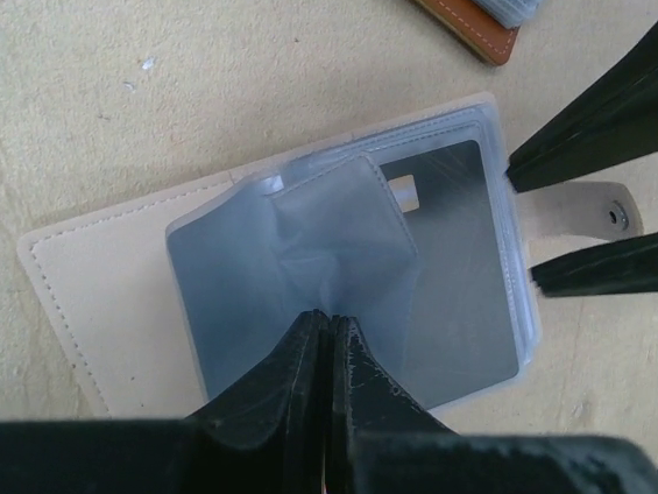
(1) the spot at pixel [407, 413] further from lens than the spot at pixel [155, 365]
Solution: No.
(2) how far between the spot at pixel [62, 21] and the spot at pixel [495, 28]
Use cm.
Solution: 13.5
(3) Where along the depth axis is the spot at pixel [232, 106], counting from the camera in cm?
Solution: 15.2
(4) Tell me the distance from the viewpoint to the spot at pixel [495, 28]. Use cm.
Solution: 17.2
